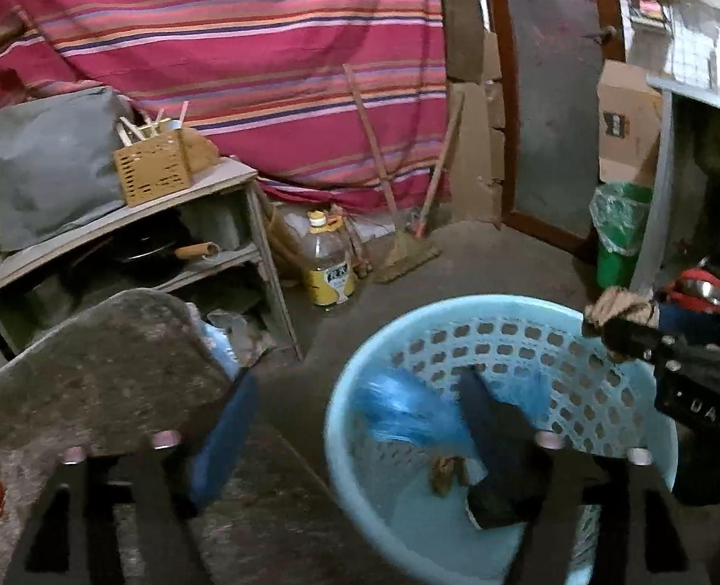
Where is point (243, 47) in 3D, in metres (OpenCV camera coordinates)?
(-0.364, -0.770, 0.826)

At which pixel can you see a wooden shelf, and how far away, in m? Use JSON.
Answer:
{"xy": [212, 179], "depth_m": 0.664}

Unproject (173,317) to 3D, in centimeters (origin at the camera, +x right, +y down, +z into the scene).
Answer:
(-22.2, 3.1, 36.3)

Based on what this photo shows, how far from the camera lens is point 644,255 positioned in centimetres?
52.9

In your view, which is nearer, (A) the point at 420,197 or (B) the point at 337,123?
(B) the point at 337,123

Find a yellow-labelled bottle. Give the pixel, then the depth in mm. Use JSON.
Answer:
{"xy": [328, 259], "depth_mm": 1074}

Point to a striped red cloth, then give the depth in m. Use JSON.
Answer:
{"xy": [223, 43], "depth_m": 0.786}

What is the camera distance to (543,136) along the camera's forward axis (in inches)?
47.03

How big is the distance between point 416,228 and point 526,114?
730 mm

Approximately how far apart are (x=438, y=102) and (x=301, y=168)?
0.70 meters

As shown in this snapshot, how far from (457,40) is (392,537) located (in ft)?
5.61

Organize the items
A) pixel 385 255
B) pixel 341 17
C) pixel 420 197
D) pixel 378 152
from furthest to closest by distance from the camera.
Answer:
pixel 420 197, pixel 385 255, pixel 378 152, pixel 341 17

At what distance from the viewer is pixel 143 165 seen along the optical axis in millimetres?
574

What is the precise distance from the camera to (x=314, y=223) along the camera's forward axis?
1.03 m

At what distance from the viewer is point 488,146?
56.38 inches

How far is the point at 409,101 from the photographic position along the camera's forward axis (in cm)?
123.9

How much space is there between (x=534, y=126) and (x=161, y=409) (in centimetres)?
156.2

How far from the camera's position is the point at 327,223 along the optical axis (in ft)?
3.36

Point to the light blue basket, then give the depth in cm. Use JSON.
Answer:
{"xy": [627, 376], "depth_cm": 21.3}

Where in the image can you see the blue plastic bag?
(399,408)

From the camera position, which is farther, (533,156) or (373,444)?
(533,156)

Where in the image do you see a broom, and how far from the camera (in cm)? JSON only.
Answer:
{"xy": [405, 249], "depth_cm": 133.2}

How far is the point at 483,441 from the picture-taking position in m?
0.09
